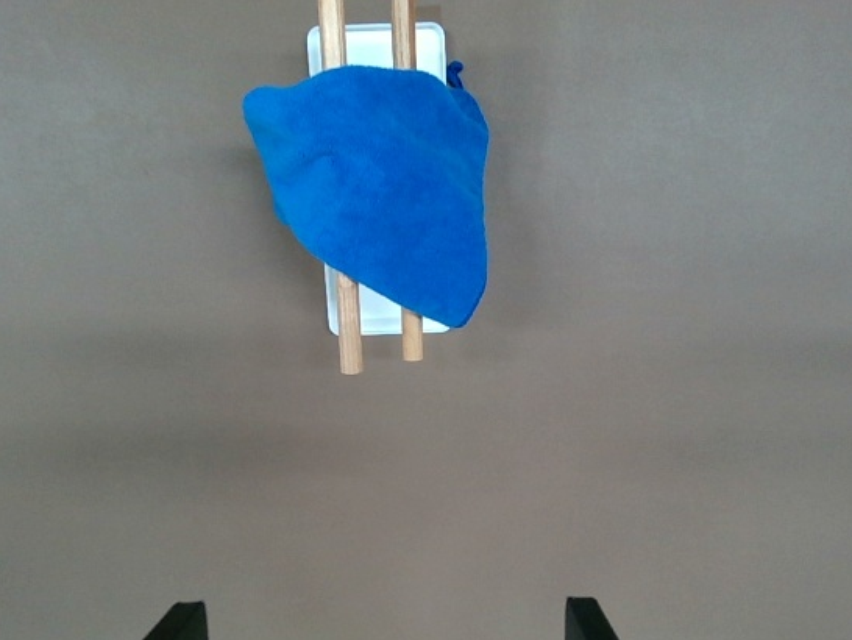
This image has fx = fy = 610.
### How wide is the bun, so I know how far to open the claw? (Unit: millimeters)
I can't find the bun in this picture.

